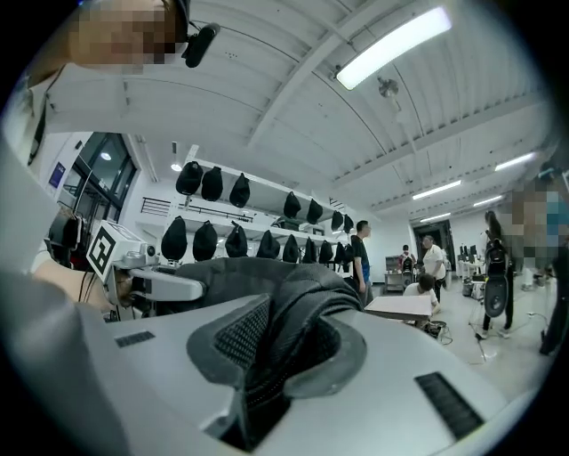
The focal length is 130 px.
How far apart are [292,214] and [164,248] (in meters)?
0.99

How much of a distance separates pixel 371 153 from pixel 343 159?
499 mm

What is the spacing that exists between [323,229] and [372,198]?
2.63 meters

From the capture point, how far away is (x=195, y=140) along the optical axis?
1.58m

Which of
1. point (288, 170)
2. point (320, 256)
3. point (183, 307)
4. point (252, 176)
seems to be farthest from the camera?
point (288, 170)

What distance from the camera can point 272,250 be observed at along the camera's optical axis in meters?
0.93

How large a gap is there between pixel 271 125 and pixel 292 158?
2.423 ft

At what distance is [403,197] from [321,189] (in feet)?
8.47

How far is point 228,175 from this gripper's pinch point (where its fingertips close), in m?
1.08

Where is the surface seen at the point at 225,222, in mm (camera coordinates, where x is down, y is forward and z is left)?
(-54, 873, 391)

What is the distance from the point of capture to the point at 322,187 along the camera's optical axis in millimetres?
2752

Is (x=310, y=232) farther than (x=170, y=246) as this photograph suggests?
Yes

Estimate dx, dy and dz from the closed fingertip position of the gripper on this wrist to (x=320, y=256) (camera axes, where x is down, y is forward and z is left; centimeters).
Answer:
(21.7, 124.0, -40.0)

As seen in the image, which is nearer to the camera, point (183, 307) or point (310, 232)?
point (183, 307)

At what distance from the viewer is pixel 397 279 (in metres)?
3.37

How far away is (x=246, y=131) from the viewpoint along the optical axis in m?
1.62

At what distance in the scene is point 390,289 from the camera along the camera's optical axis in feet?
11.40

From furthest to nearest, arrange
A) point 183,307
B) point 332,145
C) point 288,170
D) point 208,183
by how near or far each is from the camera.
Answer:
point 288,170, point 332,145, point 208,183, point 183,307

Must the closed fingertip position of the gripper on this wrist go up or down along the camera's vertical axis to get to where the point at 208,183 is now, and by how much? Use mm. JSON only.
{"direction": "up", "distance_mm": 371}

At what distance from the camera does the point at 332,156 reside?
2073 millimetres

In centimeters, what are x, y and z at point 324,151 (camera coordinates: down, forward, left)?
(-130.7, 200.0, -69.3)

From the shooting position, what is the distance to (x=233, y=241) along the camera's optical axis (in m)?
0.84

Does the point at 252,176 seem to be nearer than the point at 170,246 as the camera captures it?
No

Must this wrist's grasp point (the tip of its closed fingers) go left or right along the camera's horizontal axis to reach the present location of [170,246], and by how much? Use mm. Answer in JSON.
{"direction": "left", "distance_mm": 613}

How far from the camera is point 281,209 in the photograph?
1716mm

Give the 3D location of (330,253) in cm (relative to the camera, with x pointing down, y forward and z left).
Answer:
(24.0, 132.3, -49.1)

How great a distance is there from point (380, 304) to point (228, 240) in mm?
1700
